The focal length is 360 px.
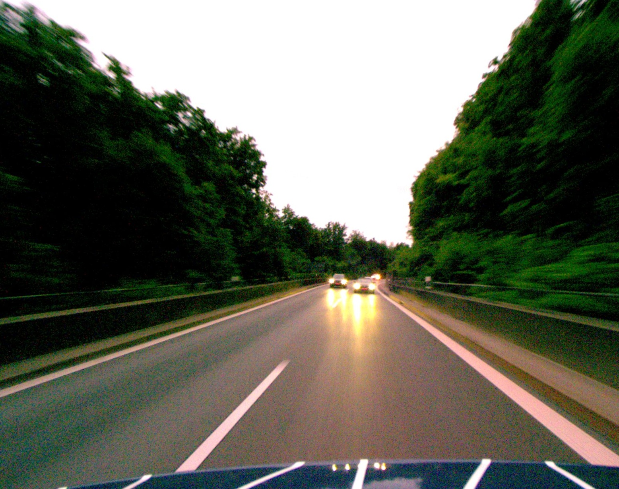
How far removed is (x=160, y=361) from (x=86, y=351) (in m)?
1.88

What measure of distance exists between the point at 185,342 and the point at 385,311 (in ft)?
29.9

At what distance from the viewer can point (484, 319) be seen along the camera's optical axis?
807 cm

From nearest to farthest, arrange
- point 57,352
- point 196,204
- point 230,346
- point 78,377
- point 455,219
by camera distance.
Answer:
1. point 78,377
2. point 57,352
3. point 230,346
4. point 196,204
5. point 455,219

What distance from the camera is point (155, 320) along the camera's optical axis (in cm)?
1105

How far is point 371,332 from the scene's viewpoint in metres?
10.2

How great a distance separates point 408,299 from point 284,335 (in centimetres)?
1327

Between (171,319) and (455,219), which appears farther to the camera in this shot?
(455,219)

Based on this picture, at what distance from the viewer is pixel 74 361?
24.7ft

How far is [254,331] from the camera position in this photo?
11.1m

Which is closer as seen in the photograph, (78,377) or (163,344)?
(78,377)

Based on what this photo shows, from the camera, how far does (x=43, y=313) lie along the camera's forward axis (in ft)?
59.5

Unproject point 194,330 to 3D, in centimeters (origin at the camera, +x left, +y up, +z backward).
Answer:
(344, -268, -1162)

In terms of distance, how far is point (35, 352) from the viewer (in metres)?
7.30

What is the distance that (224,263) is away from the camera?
3390 centimetres

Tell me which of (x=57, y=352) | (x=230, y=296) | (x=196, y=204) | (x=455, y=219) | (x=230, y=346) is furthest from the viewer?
(x=455, y=219)

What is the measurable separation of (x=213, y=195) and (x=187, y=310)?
3076cm

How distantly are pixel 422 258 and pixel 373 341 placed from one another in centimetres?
3583

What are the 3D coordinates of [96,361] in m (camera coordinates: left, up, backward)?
(4.15, -2.36, -7.76)

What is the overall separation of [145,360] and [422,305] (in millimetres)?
12893

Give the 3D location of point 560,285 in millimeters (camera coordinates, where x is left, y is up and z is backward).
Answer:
(-8862, -1384, -11479)

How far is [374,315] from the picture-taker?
14658 mm

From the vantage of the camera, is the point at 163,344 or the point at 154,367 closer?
the point at 154,367
